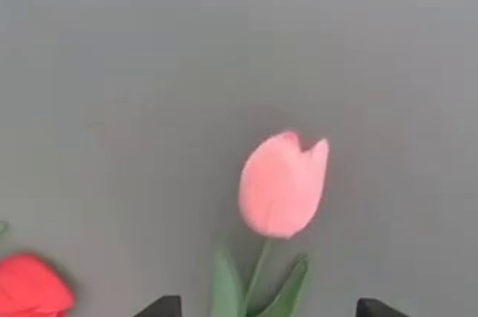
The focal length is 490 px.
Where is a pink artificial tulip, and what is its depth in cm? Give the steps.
Pixel: (282, 175)
Opposite edges: (274, 236), (290, 132)
Apparent size = √((290 − 274)² + (236 − 132)²) = 105 px
Real size ≈ 4.5 cm
Depth = focal length × real size / apparent size = 490 × 4.5 / 105 = 21.0 cm
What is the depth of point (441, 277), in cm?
23.8
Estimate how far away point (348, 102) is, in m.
0.210
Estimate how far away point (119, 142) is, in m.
0.229
